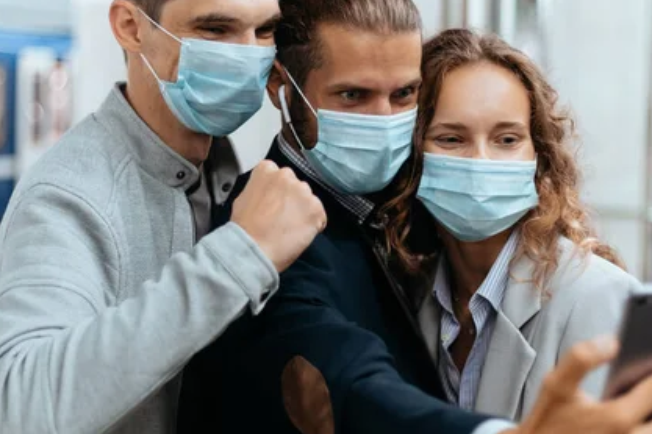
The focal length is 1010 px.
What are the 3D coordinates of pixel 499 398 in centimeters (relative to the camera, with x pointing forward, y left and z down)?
(167, -29, 30)

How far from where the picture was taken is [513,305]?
1683 millimetres

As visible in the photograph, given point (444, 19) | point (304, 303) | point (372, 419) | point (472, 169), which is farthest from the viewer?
point (444, 19)

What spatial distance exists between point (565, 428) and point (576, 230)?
89 cm

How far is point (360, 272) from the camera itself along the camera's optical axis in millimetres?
1613

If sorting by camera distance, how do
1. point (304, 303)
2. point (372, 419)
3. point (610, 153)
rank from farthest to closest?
point (610, 153) → point (304, 303) → point (372, 419)

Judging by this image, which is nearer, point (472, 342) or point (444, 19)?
point (472, 342)

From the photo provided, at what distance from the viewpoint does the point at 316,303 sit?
4.78 ft

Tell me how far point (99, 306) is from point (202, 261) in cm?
24

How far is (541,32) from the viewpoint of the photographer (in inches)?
221

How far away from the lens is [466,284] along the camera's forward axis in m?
1.86

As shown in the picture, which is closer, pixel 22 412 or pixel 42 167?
pixel 22 412

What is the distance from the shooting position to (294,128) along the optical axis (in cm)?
174

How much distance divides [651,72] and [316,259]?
4781 millimetres

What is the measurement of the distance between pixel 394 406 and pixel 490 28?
3.33 m

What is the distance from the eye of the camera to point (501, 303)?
5.62 ft

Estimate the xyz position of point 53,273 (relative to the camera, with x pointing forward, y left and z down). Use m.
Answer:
(1.35, 0.36, 0.08)

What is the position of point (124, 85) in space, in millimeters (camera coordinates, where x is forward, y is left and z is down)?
(1804, 359, -235)

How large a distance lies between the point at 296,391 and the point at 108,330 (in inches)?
11.2

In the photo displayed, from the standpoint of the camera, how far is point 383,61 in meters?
1.61

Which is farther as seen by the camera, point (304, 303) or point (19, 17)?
point (19, 17)

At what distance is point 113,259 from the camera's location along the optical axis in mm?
1531

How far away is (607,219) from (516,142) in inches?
191
